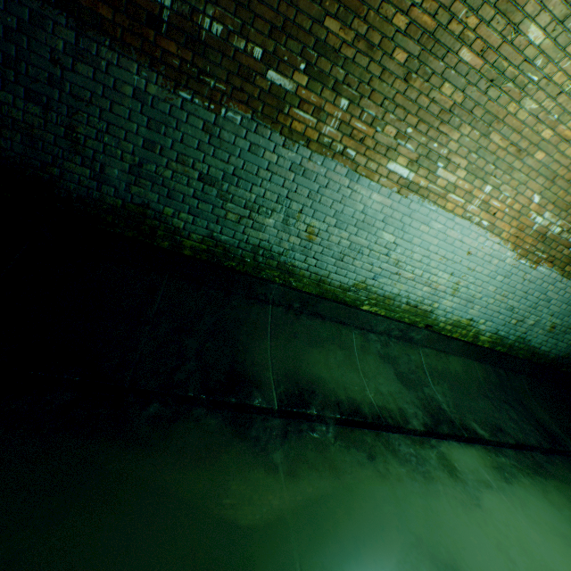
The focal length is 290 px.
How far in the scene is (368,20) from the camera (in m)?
2.51

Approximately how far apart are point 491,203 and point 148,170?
4141mm

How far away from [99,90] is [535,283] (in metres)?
6.23

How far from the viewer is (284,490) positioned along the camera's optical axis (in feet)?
6.82

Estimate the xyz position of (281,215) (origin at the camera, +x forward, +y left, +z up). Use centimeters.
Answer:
(330, 5, 81)

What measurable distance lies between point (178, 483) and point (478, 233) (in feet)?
14.5

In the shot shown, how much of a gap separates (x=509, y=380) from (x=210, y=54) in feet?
21.0

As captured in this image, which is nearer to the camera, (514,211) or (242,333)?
(242,333)

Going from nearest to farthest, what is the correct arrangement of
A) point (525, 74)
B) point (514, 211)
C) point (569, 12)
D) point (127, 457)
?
point (127, 457), point (569, 12), point (525, 74), point (514, 211)

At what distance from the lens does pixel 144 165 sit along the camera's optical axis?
2818 millimetres

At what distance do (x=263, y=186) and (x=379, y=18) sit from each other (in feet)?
5.76

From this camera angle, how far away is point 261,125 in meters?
2.84

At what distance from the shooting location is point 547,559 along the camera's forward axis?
97.5 inches

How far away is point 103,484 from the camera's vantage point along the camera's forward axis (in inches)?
65.9

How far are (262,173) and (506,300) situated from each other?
4369mm

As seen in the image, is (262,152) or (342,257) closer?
(262,152)

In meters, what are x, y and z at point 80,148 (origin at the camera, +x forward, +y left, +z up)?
(2.66, 1.91, 1.28)

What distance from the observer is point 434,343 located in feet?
15.1

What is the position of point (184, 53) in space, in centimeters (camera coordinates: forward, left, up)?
(248, 88, 202)

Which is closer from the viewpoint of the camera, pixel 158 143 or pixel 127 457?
pixel 127 457

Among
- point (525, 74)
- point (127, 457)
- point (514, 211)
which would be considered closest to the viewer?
point (127, 457)

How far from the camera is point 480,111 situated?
10.0 ft

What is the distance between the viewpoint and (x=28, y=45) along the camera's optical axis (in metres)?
2.29
